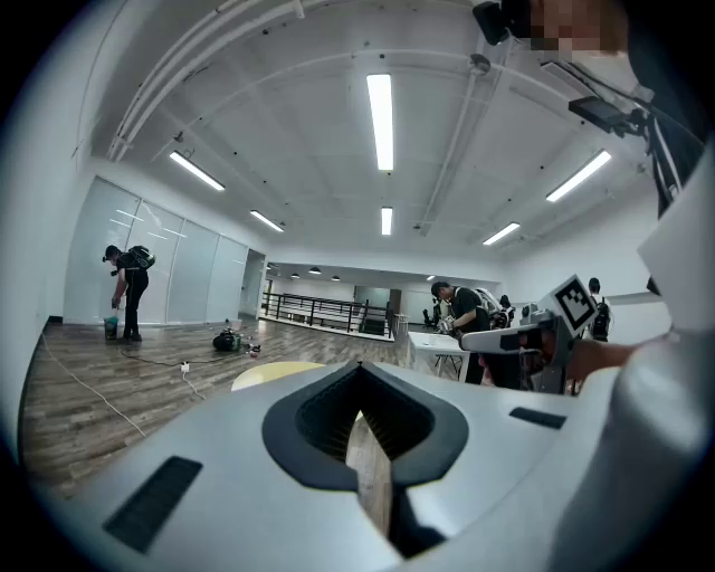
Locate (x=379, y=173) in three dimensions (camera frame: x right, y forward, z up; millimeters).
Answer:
(407, 3025, 2204)

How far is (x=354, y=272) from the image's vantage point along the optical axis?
19.918ft

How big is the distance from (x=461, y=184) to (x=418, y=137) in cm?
136.4

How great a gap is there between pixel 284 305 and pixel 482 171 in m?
6.69

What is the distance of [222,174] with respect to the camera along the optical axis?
286.2 cm

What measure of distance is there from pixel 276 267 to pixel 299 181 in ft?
12.51

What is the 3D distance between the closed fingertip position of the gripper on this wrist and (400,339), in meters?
5.67

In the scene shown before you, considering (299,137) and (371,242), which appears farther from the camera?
(371,242)

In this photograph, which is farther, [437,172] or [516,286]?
[516,286]

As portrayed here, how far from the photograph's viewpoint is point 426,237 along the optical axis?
512.0cm

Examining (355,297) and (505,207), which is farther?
(355,297)

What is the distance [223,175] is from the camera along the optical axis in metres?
2.91

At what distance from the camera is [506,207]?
114.19 inches

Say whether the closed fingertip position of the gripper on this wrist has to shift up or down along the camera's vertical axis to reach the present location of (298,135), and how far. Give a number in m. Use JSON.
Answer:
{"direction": "up", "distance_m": 2.580}

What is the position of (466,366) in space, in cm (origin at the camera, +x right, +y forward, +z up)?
(107.0, 142.2, -83.1)

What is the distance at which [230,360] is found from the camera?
201.2 centimetres

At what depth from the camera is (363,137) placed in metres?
2.24

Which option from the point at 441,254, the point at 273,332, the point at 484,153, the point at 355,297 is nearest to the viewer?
the point at 484,153

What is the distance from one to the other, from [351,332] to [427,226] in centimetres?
395.6

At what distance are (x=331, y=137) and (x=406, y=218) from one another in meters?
2.91

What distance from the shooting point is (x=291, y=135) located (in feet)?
7.36

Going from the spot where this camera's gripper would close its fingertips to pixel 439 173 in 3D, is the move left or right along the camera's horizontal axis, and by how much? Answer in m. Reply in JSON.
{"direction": "right", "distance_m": 1.503}

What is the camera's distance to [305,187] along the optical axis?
12.279ft

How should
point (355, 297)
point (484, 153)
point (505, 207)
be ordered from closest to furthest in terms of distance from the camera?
point (484, 153)
point (505, 207)
point (355, 297)

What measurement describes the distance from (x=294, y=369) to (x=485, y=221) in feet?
16.80

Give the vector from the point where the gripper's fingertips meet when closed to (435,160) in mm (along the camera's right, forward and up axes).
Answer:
(1297, 2269, 2173)

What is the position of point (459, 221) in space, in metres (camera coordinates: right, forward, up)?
(2.744, 4.067, 1.693)
